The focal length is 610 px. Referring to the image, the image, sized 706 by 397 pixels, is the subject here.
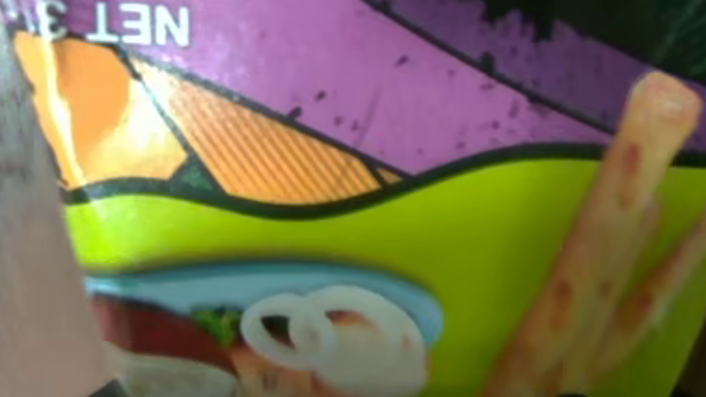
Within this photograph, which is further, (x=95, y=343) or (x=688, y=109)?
(x=95, y=343)

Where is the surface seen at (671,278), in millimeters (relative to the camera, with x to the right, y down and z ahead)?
(33, 8, 60)

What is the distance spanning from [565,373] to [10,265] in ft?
0.307

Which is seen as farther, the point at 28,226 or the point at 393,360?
the point at 28,226

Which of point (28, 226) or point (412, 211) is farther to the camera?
point (28, 226)

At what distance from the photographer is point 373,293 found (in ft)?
0.198

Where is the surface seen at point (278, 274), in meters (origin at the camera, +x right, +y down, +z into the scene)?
(-0.007, 0.007, 0.060)

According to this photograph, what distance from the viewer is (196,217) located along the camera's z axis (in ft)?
0.191

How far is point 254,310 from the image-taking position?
2.43 inches

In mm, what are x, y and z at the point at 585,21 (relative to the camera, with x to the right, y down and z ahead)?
(20, -15, 50)

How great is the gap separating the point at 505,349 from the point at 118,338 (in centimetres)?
4.0

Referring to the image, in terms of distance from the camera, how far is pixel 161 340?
2.49 inches

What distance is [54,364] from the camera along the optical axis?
12.0 centimetres

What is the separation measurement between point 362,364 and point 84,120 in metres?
0.036

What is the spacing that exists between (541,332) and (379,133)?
27mm

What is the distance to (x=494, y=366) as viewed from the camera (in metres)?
0.063

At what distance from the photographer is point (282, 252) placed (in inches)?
2.33

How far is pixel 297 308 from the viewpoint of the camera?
0.061 metres

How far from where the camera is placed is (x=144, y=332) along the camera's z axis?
63 millimetres

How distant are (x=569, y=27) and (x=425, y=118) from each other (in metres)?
0.015
